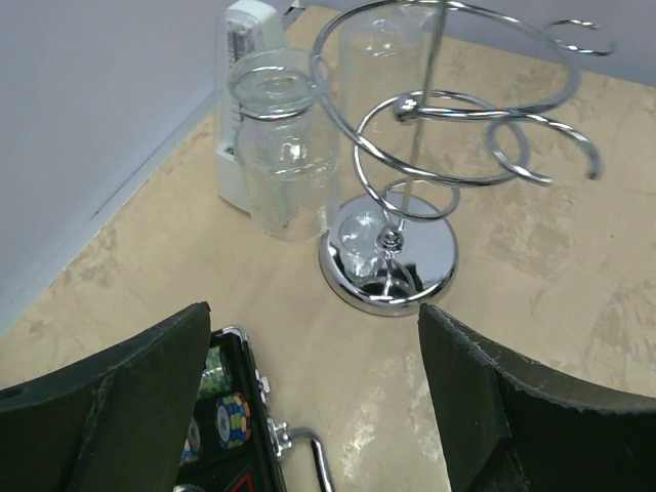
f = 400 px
Question: is pixel (x=476, y=472) behind pixel (x=633, y=301) depth-wise
Answer: nope

Question: farther from camera: pixel (x=633, y=401) or pixel (x=74, y=56)?
Answer: pixel (x=74, y=56)

Question: what depth is pixel (x=226, y=193) at
Measure in centimeters. Roughly is fine. Number only.
Answer: 45

Question: Estimate depth: pixel (x=444, y=257). Measure in centimeters. Roughly is fine. Number only.
Answer: 41

Question: Give me the depth of pixel (x=592, y=246). Measure in centimeters. Roughly is fine. Number only.
Answer: 44

Question: Distance, pixel (x=633, y=401) to pixel (x=476, y=472)? Measure in centimeters. Roughly is fine. Number only.
Answer: 4

Question: How far is pixel (x=633, y=301) from pixel (x=444, y=257)? Measure in centimeters. Roughly is fine. Number only.
Answer: 20

